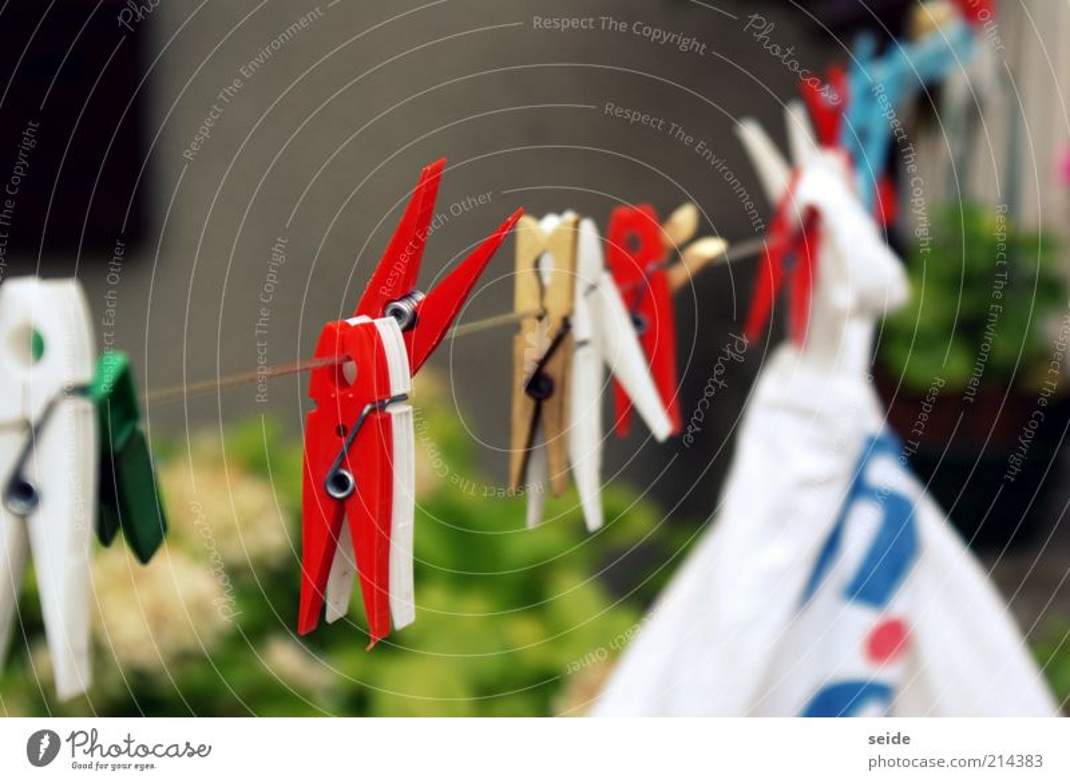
- Need to know the nearer one: the green clothespin at (125, 463) or the blue clothespin at (892, 93). Answer in JSON.
- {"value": "green clothespin"}
- Need depth of the wooden peg at (542, 347) from the camera. In cm, please. Answer in JSON.
- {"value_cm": 45.2}
- Given the spot at pixel (12, 391) and the spot at pixel (779, 564), return the one closer to the camera. Answer in JSON.
- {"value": "spot at pixel (12, 391)"}
- Tell me how far into the scene the white clothespin at (589, 374) sits, measured from the camera. In cm, please. Answer in JSON.
- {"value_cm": 45.6}
